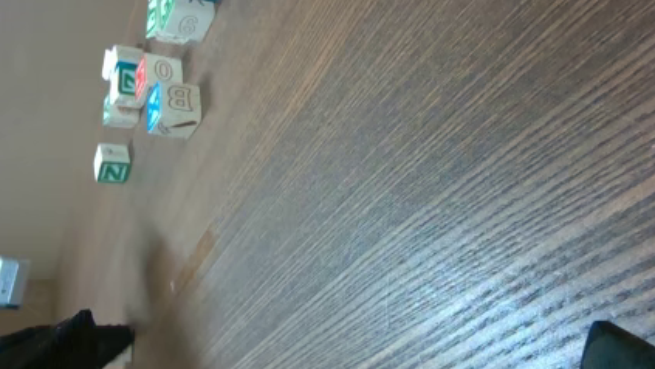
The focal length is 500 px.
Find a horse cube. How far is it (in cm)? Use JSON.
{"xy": [171, 109], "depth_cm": 34.7}
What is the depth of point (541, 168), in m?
0.135
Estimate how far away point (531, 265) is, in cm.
13.5
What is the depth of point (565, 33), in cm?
13.3
